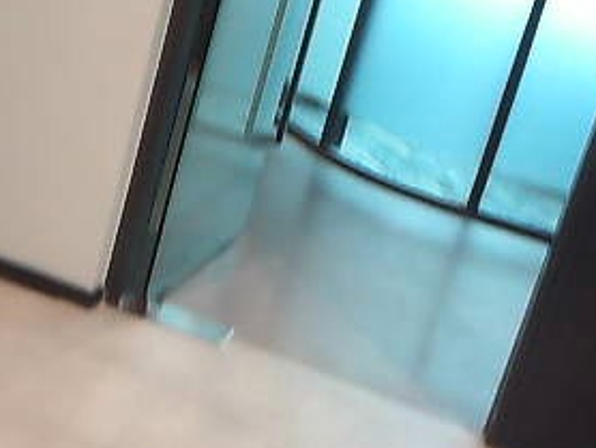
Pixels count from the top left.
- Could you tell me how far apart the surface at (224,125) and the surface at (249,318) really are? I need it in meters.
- approximately 0.58 m
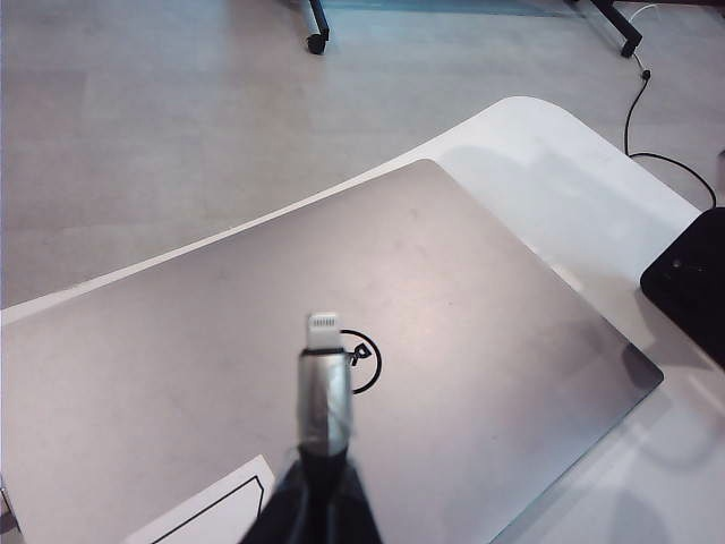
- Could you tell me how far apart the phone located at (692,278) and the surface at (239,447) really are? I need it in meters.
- approximately 0.31 m
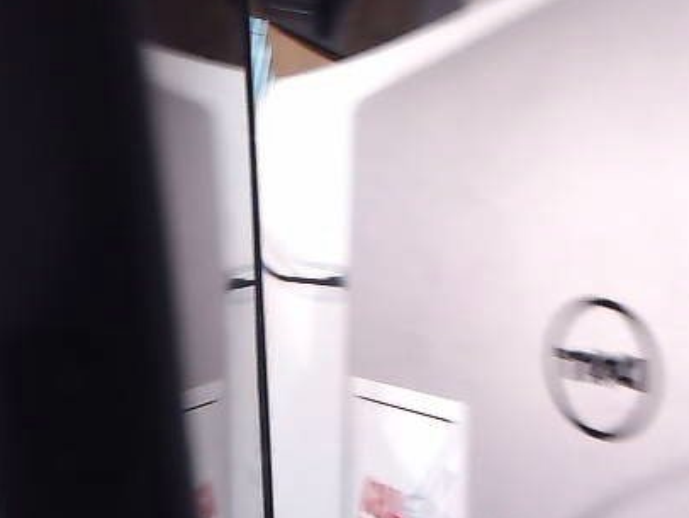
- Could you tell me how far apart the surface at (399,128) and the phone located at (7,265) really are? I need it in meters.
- approximately 0.29 m
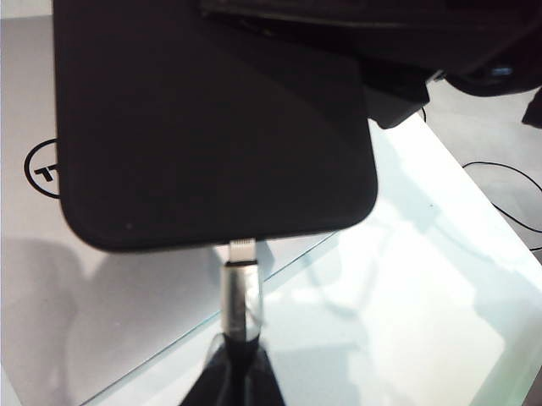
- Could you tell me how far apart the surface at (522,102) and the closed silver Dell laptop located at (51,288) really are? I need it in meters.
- approximately 2.61 m
